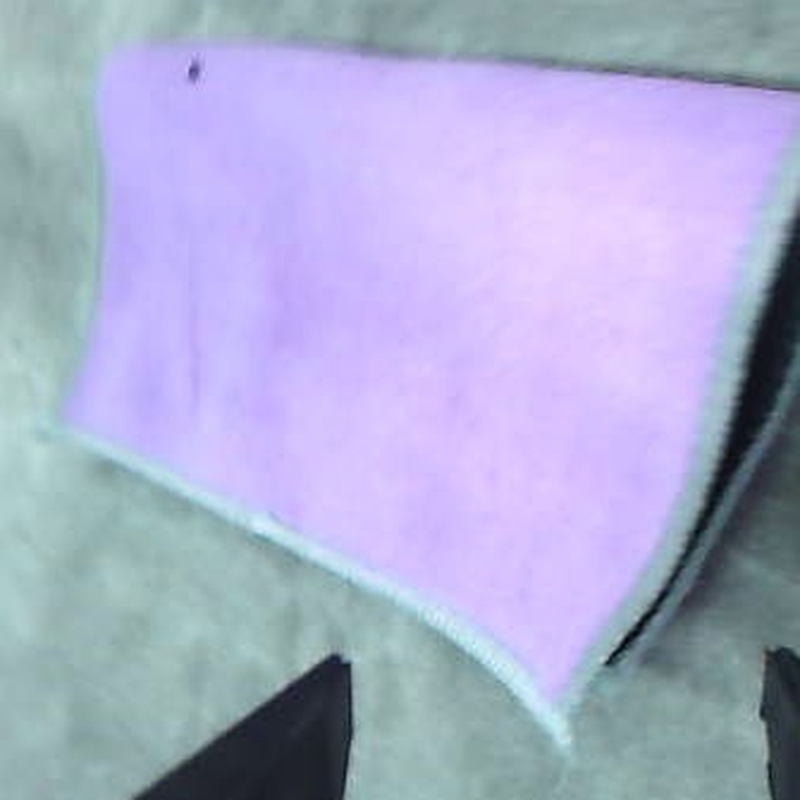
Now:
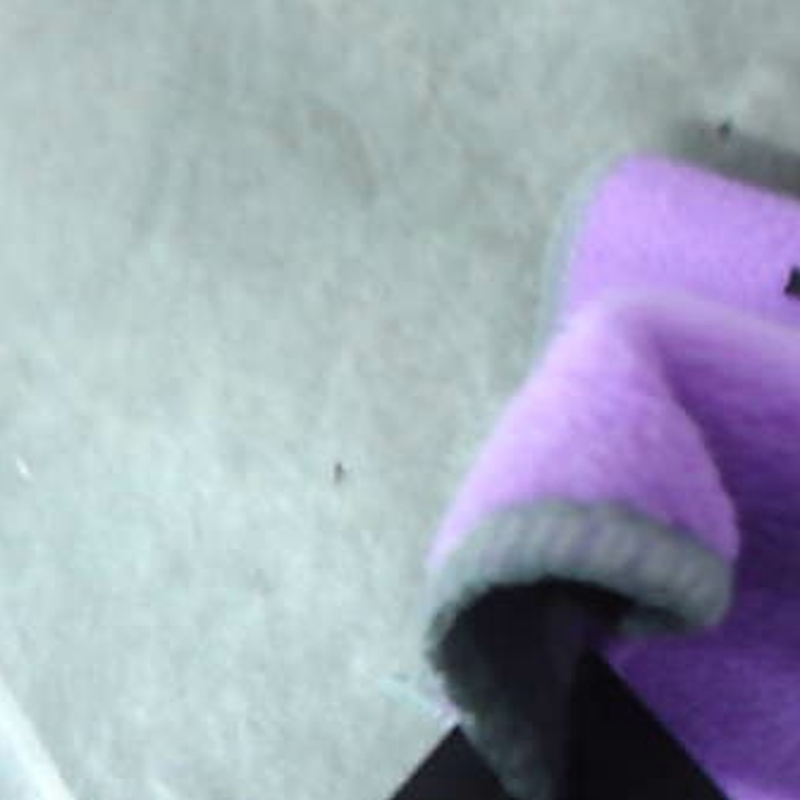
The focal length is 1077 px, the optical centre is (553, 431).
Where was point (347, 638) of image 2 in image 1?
[28, 447]
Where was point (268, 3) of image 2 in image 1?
out of view
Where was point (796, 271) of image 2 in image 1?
[193, 64]
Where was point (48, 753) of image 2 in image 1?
out of view
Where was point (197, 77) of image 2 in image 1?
out of view
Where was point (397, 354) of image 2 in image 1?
[49, 248]
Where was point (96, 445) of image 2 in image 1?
out of view
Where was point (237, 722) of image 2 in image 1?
out of view
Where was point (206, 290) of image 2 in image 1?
out of view
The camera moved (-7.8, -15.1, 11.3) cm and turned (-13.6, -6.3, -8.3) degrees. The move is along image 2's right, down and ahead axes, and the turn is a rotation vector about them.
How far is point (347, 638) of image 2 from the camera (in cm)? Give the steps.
Same point in image 1: (28, 447)
Lens distortion: small
Corrected for the turn = (28, 447) rotated by (13.6, 6.3, 8.3) degrees = (175, 126)
Shift in y = 126 - 638 = -512 px
Pixels from centre = 126 - 431 = -305 px
Depth = (focal length * move down - pixels from centre * move ahead) / shift = (1077 * (-15.1) - (-305) * 11.3) / (-512) = (-16262.7 - (-3446.5)) / (-512) = -12816.2 / (-512) = 25.0 cm
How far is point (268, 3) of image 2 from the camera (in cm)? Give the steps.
Same point in image 1: out of view, so can't triangulate
Estimated depth ≈ 27.7 cm
